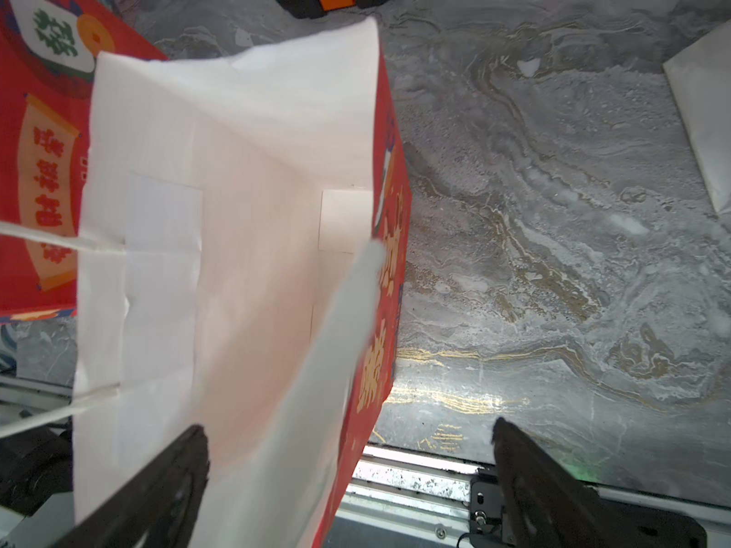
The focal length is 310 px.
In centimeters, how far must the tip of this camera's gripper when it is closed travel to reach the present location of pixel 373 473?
32.9

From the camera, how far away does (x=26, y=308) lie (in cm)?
16.5

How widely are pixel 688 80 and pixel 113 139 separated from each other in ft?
1.438

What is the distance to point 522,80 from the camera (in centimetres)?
32.9

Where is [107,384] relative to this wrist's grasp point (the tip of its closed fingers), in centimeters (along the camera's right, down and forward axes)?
(-11.6, -0.2, 4.1)

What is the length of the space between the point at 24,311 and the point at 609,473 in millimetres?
488

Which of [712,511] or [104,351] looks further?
[712,511]

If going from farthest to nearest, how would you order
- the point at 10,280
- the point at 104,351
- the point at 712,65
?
the point at 712,65 → the point at 10,280 → the point at 104,351

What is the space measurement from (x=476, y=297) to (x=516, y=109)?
19.2 cm

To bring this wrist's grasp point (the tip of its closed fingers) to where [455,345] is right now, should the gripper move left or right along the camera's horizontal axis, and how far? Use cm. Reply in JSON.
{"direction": "right", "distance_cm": 10.3}

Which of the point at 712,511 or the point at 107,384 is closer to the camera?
the point at 107,384

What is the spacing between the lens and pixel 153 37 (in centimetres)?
44.2

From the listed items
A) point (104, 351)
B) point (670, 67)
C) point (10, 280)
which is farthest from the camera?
point (670, 67)

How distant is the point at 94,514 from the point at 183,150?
15.0 centimetres

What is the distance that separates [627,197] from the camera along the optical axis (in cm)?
31.0

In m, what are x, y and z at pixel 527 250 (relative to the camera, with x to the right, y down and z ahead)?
(0.170, -0.024, 0.331)

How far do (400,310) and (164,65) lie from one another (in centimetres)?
29.3

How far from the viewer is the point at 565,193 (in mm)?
322

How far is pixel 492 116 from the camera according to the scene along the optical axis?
1.102 ft

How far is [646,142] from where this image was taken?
0.305 metres

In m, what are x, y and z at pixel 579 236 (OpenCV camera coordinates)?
(0.217, -0.036, 0.320)

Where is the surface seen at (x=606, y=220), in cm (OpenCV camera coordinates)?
(24.0, -5.0, 31.4)

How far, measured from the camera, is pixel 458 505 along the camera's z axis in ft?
1.154

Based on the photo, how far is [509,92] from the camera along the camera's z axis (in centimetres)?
33.2

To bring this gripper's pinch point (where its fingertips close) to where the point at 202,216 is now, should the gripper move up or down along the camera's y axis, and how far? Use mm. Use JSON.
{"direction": "up", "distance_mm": 81}
